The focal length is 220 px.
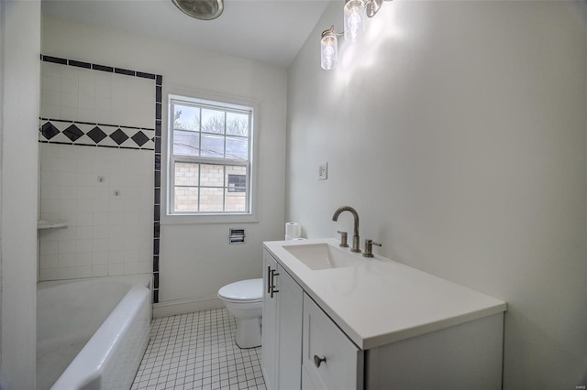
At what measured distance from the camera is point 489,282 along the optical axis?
2.26 feet

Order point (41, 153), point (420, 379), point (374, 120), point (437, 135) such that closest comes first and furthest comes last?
point (420, 379) → point (437, 135) → point (374, 120) → point (41, 153)

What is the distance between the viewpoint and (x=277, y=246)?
1219 mm

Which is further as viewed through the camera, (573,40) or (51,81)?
(51,81)

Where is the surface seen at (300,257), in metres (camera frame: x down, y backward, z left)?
(0.36, -1.25, -0.04)

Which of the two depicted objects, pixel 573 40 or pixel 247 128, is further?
pixel 247 128

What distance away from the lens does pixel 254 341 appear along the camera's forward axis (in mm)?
1689

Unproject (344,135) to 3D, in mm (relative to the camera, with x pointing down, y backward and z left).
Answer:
(-385, -1412, -326)

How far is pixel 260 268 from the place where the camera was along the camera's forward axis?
238 centimetres

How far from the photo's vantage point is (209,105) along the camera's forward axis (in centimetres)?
226

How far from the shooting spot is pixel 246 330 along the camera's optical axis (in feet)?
5.52

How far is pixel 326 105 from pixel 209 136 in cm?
129

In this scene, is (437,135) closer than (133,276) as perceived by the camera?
Yes

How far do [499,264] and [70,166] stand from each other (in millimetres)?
2728

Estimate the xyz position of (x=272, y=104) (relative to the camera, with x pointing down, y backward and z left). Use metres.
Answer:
(-0.98, -2.40, 0.22)

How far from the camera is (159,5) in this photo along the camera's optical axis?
1.65 metres

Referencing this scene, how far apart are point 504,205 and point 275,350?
43.4 inches

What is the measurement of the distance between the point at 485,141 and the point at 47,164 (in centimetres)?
276

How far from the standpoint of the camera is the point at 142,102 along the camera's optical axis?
198 cm

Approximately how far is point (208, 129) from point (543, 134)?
234 centimetres

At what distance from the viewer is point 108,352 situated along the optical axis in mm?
1016

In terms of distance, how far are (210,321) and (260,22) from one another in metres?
2.63

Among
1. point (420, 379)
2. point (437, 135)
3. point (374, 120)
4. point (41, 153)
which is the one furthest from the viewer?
point (41, 153)
